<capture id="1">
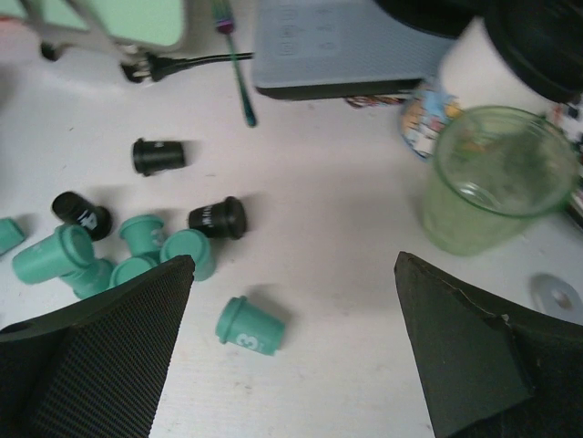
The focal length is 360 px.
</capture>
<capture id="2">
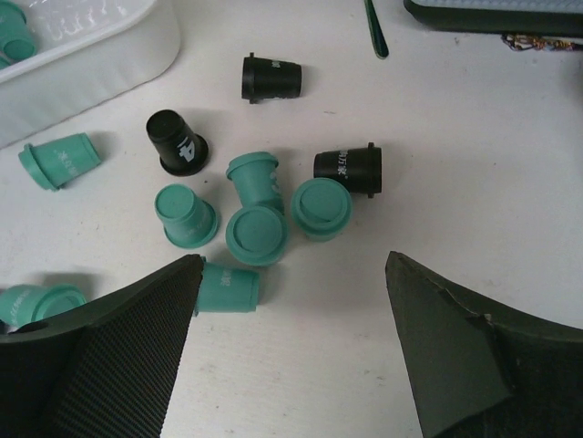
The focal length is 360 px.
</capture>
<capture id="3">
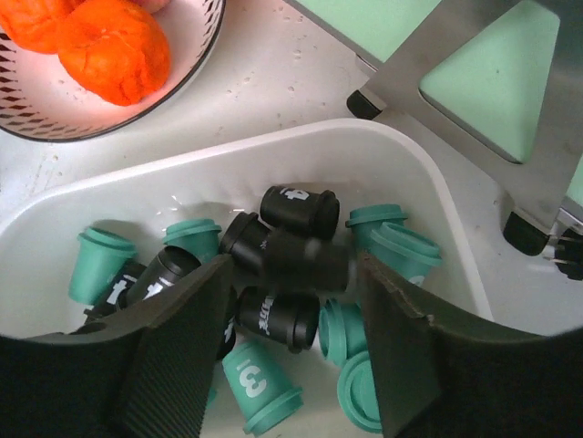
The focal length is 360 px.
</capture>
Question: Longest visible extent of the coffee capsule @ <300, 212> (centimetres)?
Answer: 4.7 centimeters

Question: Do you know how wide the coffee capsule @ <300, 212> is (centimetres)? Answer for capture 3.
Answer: 2.6 centimeters

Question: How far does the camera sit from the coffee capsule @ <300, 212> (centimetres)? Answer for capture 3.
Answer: 20.6 centimeters

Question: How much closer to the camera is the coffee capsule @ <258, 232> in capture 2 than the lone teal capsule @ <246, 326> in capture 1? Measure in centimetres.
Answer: 4.0 centimeters

